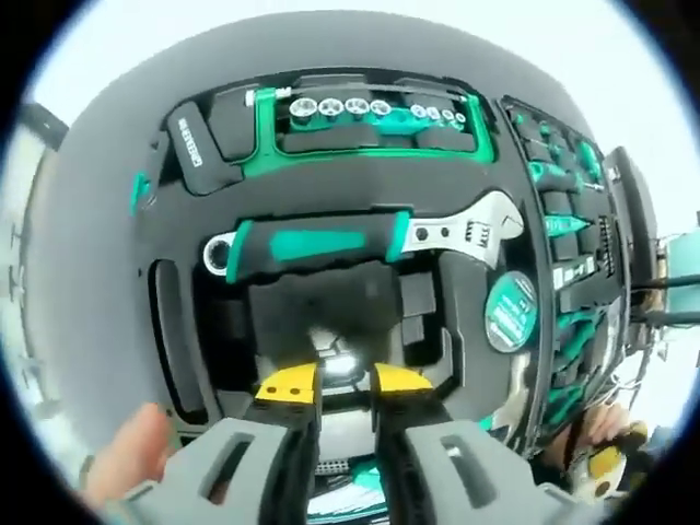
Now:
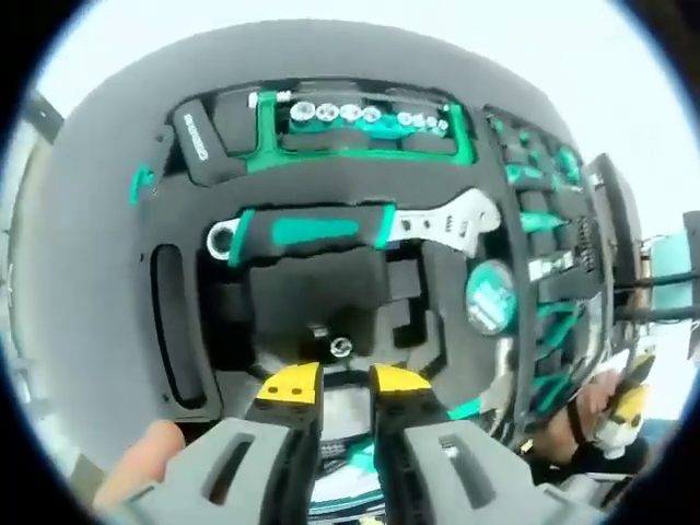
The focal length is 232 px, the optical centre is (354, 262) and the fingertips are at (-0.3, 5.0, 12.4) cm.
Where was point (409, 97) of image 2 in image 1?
[422, 88]
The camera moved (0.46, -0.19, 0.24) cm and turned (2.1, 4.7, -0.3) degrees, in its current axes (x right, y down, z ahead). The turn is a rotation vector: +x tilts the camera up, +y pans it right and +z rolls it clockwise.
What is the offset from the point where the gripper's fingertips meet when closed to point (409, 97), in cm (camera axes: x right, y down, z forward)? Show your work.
Match in image 1: (422, 88)
Lens distortion: too large to triangulate
Depth ≈ 13.3 cm
Right of the camera ≈ 4.0 cm
Down from the camera ≈ -11.9 cm
From the fingertips = (right, down, depth) - fingertips = (4.0, -11.9, 13.3) - (-0.3, 5.0, 12.4) = (4.3, -16.9, 0.9) cm
Would closing now pinch that exact spot? no
